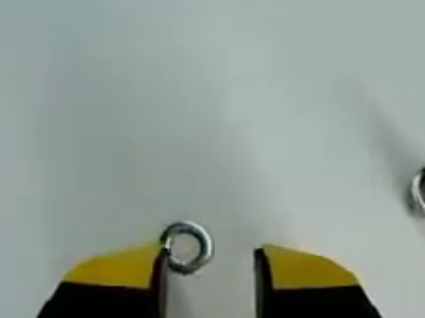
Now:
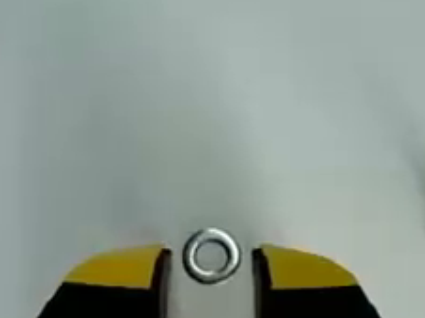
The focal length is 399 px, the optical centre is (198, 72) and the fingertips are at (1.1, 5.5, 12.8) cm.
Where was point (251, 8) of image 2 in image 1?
[203, 10]
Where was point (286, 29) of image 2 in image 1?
[238, 24]
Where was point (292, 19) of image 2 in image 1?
[243, 15]
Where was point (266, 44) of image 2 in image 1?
[219, 41]
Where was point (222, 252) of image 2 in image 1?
[195, 242]
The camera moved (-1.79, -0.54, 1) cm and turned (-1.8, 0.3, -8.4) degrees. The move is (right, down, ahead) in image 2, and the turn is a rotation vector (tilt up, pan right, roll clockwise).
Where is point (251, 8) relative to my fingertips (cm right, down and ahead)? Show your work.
In image 1: (203, 10)
Lens distortion: small
With the camera's turn undone = (203, 10) rotated by (1.8, -0.3, 8.4) degrees = (211, -2)
Disparity in x = 211 - 251 = -40 px
Pixels from centre = 211 - 198 = 13 px
Depth = (focal length × move right - pixels from centre × move ahead) / disparity = (399 × (-1.79) - 13 × 1) / (-40) = (-714.21 - 13) / (-40) = -727.21 / (-40) = 18.2 cm
Right of the camera = (x - centre x) × depth / focal length = (251 - 198) × 18.2 / 399 = 2.4 cm
Down from the camera = (y - centre y) × depth / focal length = (8 - 72) × 18.2 / 399 = -2.9 cm
Offset = (right, down, depth) - fingertips = (2.4, -2.9, 18.2) - (1.1, 5.5, 12.8) = (1.3, -8.4, 5.4) cm
Between the fingers? no
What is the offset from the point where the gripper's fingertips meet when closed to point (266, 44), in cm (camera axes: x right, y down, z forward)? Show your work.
In image 1: (219, 41)
Lens distortion: small
With the camera's turn undone = (219, 41) rotated by (1.8, -0.3, 8.4) degrees = (222, 32)
Disparity in x = 222 - 266 = -44 px
Pixels from centre = 222 - 198 = 24 px
Depth = (focal length × move right - pixels from centre × move ahead) / disparity = (399 × (-1.79) - 24 × 1) / (-44) = (-714.21 - 24) / (-44) = -738.21 / (-44) = 16.8 cm
Right of the camera = (x - centre x) × depth / focal length = (266 - 198) × 16.8 / 399 = 2.9 cm
Down from the camera = (y - centre y) × depth / focal length = (44 - 72) × 16.8 / 399 = -1.2 cm
Offset = (right, down, depth) - fingertips = (2.9, -1.2, 16.8) - (1.1, 5.5, 12.8) = (1.8, -6.7, 4.0) cm
Between the fingers? no
